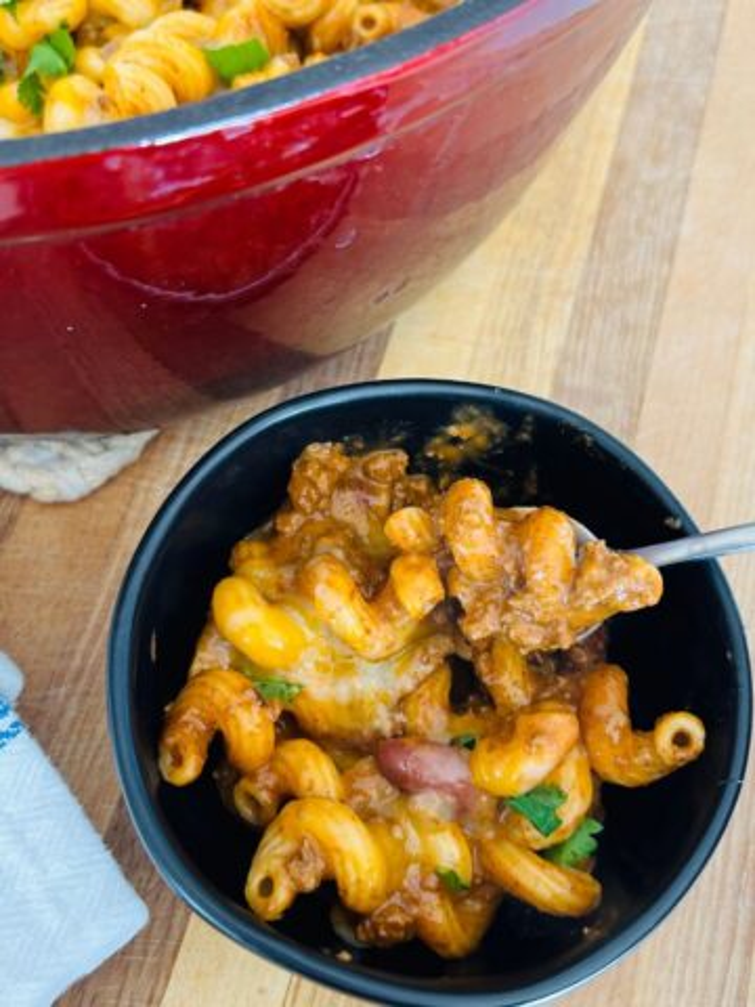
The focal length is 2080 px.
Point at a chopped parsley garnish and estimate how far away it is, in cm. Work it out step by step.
Position in the image: (47, 66)
Edge pixels: (26, 105), (66, 28)
Apparent size = sqrt((66 - 26)**2 + (105 - 28)**2) = 87 px
Actual size ~ 2.3 cm
Distance from the camera = focal length * actual size / apparent size = 2080 * 2.3 / 87 = 55.0 cm
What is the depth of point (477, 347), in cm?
64.3
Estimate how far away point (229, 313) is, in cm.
51.7
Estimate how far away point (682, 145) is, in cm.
68.3
